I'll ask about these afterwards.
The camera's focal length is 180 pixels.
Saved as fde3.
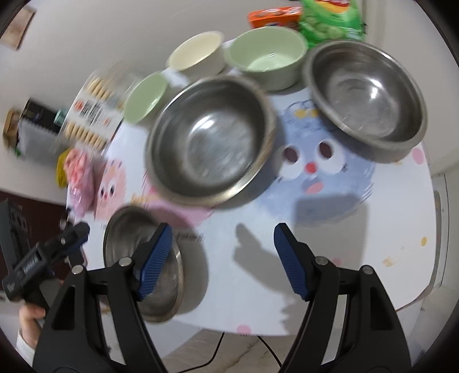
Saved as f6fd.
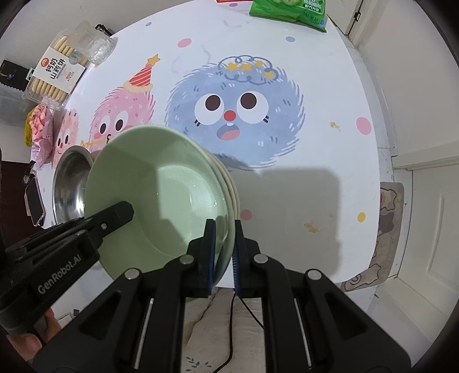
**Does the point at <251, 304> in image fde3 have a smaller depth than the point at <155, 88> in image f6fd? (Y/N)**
Y

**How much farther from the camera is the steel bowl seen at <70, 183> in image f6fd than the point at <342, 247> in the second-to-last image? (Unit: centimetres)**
8.7 cm

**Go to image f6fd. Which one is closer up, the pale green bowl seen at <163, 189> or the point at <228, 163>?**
the pale green bowl seen at <163, 189>

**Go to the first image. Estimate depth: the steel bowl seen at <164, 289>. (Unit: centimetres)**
23.8 cm

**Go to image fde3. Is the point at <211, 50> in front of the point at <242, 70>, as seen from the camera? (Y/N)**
N

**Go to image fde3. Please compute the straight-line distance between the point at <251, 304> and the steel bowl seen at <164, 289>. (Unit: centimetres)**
14.3 cm

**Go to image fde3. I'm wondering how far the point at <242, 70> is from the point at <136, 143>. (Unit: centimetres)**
25.8 cm

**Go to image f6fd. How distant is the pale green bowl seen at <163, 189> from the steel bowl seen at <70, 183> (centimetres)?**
25.3 cm

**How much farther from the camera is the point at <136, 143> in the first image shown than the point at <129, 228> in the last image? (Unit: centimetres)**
19.7 cm

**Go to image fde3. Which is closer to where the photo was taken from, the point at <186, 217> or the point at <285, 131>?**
the point at <285, 131>

